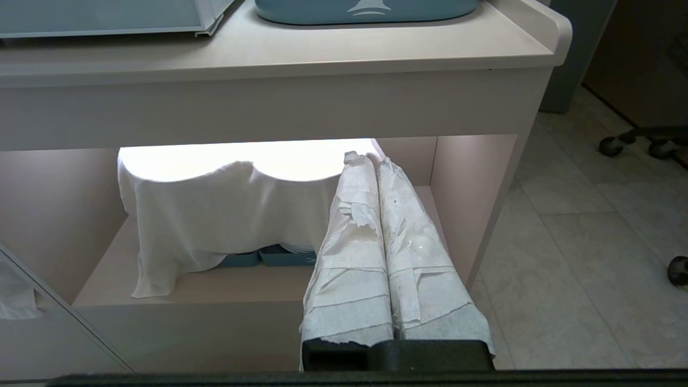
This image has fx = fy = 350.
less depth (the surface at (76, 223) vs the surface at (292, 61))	the surface at (292, 61)
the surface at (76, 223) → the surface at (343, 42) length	703 millimetres
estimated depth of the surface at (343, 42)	422 millimetres
